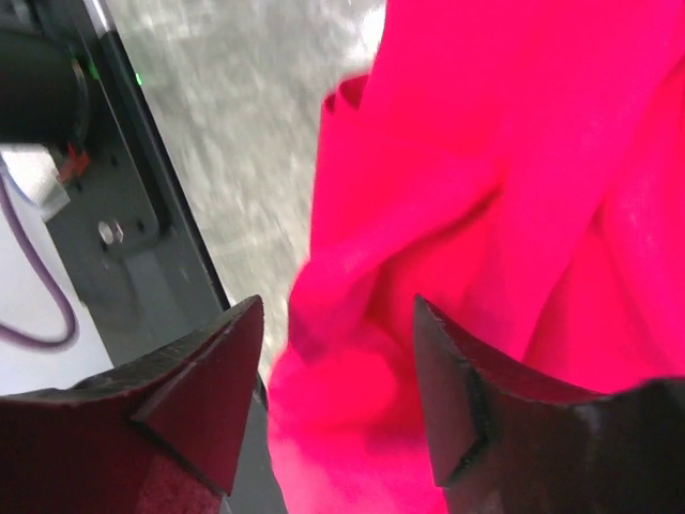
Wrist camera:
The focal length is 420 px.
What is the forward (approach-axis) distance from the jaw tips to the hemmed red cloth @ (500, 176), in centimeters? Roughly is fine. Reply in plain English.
The remaining forward travel before the fingers are even with the hemmed red cloth @ (500, 176) is 3 centimeters.
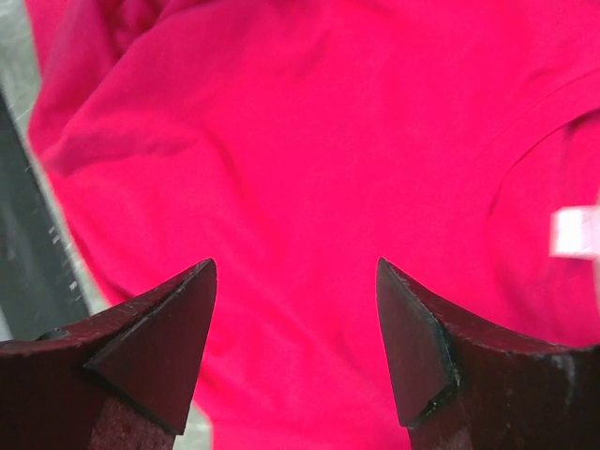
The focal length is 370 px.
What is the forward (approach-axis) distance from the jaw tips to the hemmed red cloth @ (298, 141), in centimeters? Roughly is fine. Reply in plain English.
The remaining forward travel before the fingers are even with the hemmed red cloth @ (298, 141) is 14 centimeters.
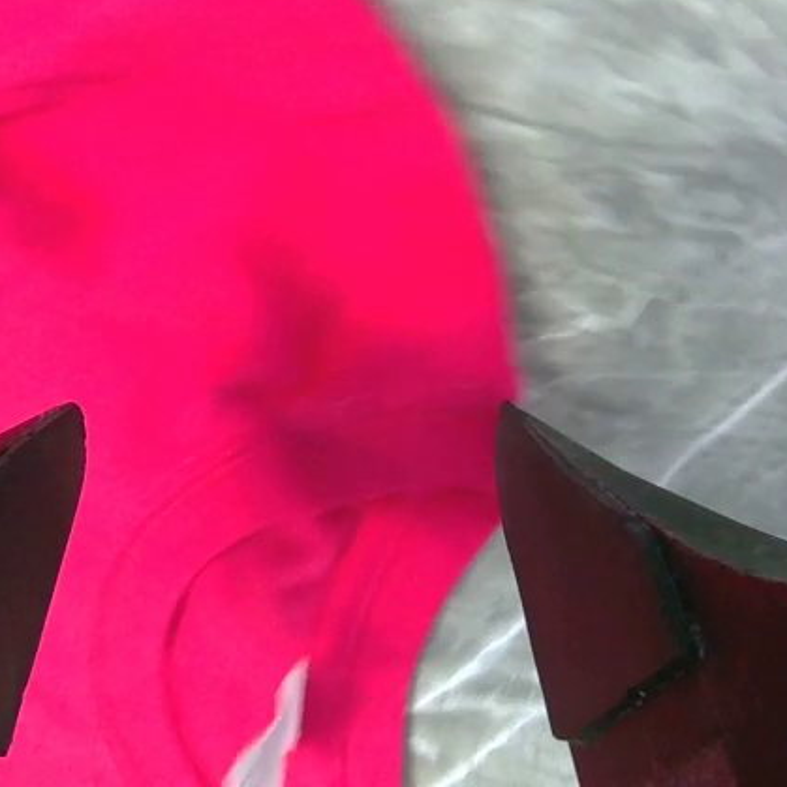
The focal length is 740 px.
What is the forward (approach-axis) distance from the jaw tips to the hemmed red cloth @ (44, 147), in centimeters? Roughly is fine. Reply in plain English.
The remaining forward travel before the fingers are even with the hemmed red cloth @ (44, 147) is 7 centimeters.
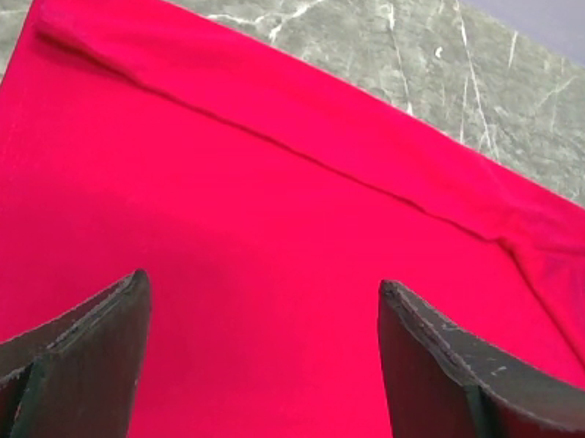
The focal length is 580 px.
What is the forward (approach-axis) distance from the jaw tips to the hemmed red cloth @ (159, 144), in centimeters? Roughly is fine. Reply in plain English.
The remaining forward travel before the fingers are even with the hemmed red cloth @ (159, 144) is 19 centimeters.
